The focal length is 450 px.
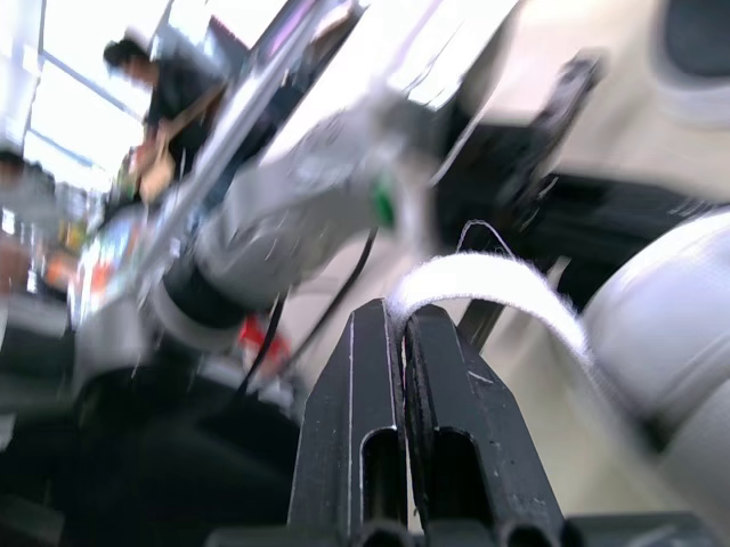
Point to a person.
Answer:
(153, 81)

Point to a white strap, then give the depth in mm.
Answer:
(492, 280), 80 mm

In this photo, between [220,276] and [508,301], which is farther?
[220,276]

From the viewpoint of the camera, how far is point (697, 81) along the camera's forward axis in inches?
6.45

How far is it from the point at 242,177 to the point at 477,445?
18.3cm

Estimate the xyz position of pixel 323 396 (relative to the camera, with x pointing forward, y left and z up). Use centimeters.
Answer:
(6.8, 0.7, -1.8)

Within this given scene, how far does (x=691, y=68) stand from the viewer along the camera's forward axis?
16.8 cm

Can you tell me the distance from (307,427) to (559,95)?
0.437ft

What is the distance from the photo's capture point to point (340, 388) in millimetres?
68

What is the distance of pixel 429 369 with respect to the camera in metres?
0.069

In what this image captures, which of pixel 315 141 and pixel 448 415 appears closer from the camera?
pixel 448 415

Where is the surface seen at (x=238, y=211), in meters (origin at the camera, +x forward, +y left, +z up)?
(0.202, 0.059, 0.031)

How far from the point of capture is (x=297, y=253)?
0.209 m

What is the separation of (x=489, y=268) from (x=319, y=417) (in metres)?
0.041

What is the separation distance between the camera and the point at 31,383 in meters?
0.231

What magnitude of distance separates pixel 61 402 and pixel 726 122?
0.339 m

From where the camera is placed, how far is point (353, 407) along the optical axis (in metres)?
0.064

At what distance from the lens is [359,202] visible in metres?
0.185

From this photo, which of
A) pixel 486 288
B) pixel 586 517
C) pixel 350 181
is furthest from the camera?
pixel 350 181
